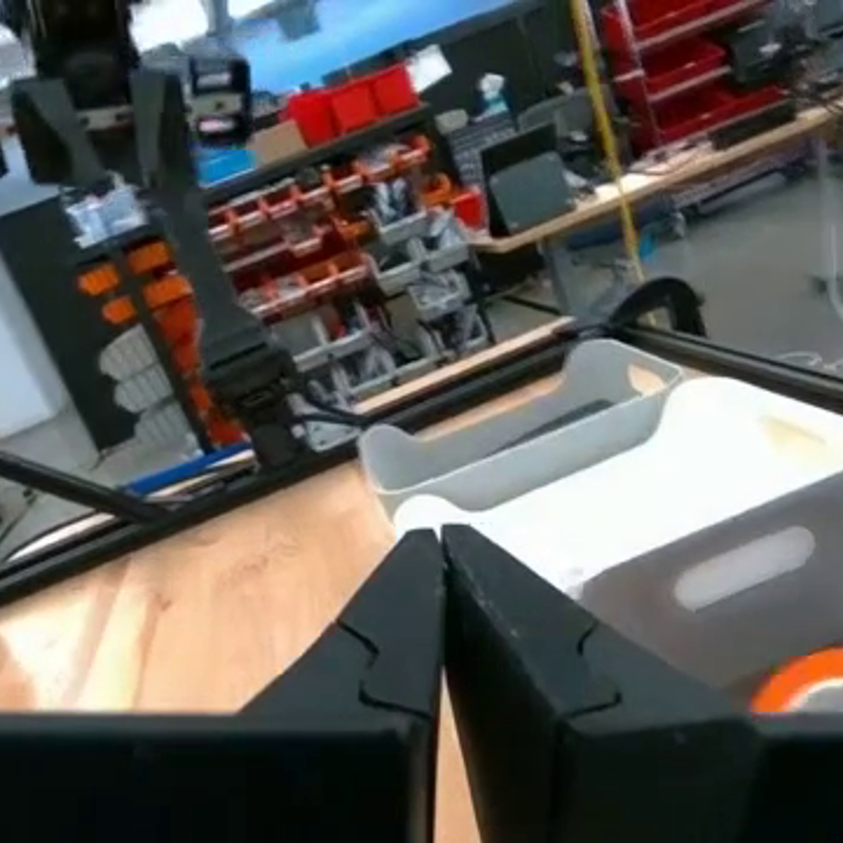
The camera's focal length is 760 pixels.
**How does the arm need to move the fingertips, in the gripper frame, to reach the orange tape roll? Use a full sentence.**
Reaching the orange tape roll means the fingers travel 0.141 meters right, 0.103 meters down and 0.098 meters forward.

